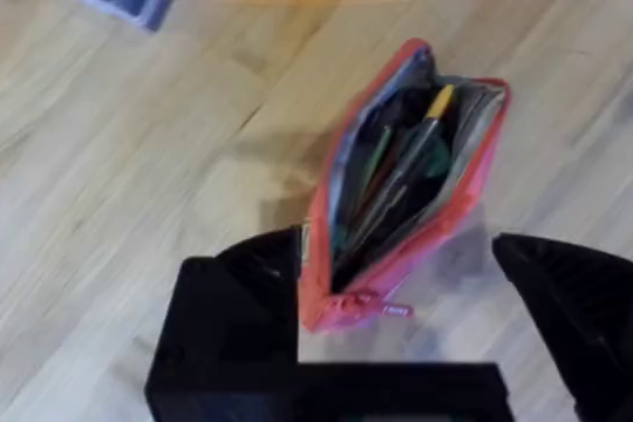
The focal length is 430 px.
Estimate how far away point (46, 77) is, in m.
0.369
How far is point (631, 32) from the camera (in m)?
0.359
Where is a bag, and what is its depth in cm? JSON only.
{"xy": [414, 141], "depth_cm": 31.8}
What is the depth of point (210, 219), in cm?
36.9
